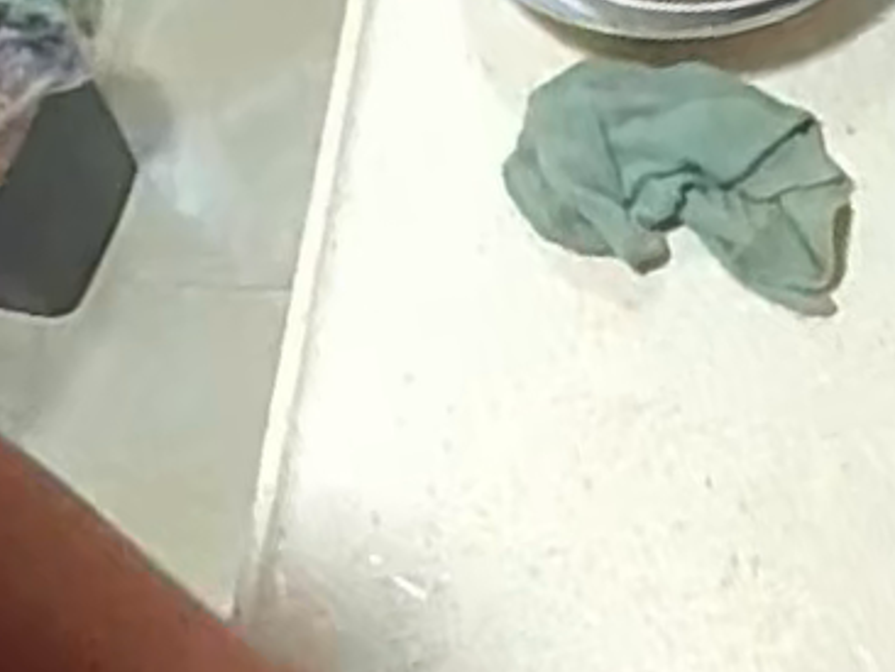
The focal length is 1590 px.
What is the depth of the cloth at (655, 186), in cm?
66.5
